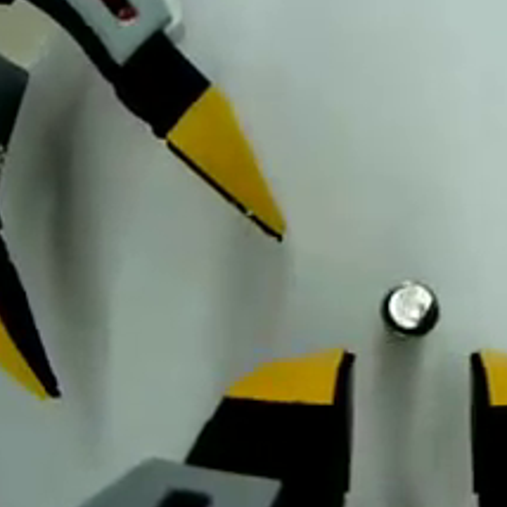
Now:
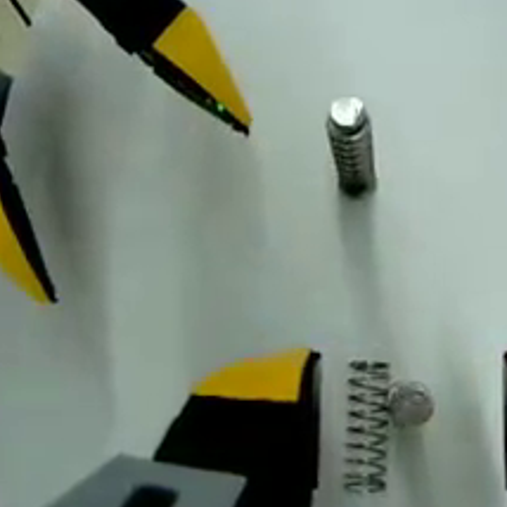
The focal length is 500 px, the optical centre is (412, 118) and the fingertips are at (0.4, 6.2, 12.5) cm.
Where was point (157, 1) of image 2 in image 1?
[175, 73]
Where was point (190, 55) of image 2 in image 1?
[213, 156]
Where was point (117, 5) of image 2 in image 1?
[123, 73]
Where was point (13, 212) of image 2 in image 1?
[6, 306]
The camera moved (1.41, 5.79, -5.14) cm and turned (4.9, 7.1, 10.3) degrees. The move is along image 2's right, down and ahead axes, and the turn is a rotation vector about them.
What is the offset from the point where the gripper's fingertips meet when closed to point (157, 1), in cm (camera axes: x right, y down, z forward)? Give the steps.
Same point in image 1: (175, 73)
Lens distortion: too large to triangulate
Depth by eye: about 17.5 cm
Right of the camera: about -10.1 cm
Down from the camera: about -4.6 cm
Offset = (right, down, depth) - fingertips = (-10.1, -4.6, 17.5) - (0.4, 6.2, 12.5) = (-10.5, -10.8, 5.0) cm
Is that point where the fingertips would close? no
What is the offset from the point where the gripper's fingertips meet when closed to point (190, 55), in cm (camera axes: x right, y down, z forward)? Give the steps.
Same point in image 1: (213, 156)
Lens distortion: significant, but it mostly cancels in the depth
Without the rotation = (213, 156) rotated by (-4.9, -7.1, -10.3) degrees = (149, 246)
Shift in y = 246 - 55 = 191 px
Pixels from centre = 246 - 118 = 128 px
Depth = (focal length * move down - pixels from centre * move ahead) / shift = (500 * 5.79 - 128 * (-5.14)) / 191 = (2895 - (-657.92)) / 191 = 3552.92 / 191 = 18.6 cm
Right of the camera: about -8.9 cm
Down from the camera: about -2.5 cm
Offset = (right, down, depth) - fingertips = (-8.9, -2.5, 18.6) - (0.4, 6.2, 12.5) = (-9.3, -8.7, 6.1) cm
Is that point where the fingertips would close? no
